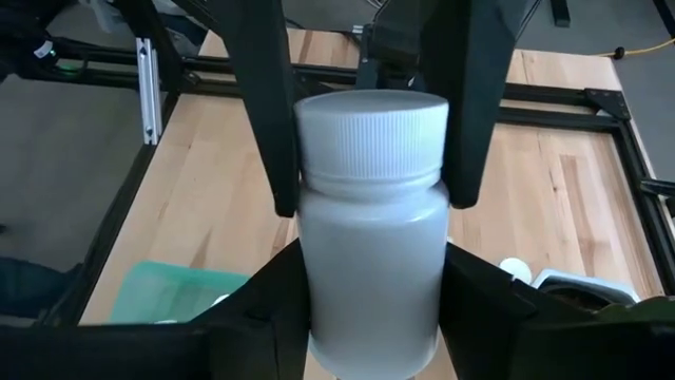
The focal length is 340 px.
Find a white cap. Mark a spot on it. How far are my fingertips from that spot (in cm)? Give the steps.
Where the fingertips would meet: pixel (376, 248), depth ≈ 10.9 cm
White cap: pixel (371, 130), depth ≈ 6.6 cm
Forward = object depth - fingertip depth = 6.6 - 10.9 = -4.3 cm
Right of the fingertips ≈ -0.5 cm
Down from the fingertips ≈ -3.0 cm
Distance = sqrt(forward^2 + right^2 + down^2) = sqrt((-4.3)^2 + (-0.5)^2 + (-3.0)^2) = 5.3 cm
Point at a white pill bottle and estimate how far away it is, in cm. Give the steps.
Pixel: (373, 207)
Edges: (300, 235), (446, 234)
Apparent size = sqrt((446 - 300)^2 + (235 - 234)^2) = 146 px
Physical size ≈ 3.4 cm
Distance from the camera = focal length * physical size / apparent size = 340 * 3.4 / 146 = 7.9 cm
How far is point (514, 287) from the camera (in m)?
0.071
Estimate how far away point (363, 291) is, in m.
0.078
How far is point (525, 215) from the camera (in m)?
0.484
